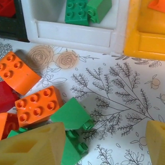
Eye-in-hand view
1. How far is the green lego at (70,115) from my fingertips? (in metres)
0.069 metres
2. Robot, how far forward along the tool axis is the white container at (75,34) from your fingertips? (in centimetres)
11.0 centimetres
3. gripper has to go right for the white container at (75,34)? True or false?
False
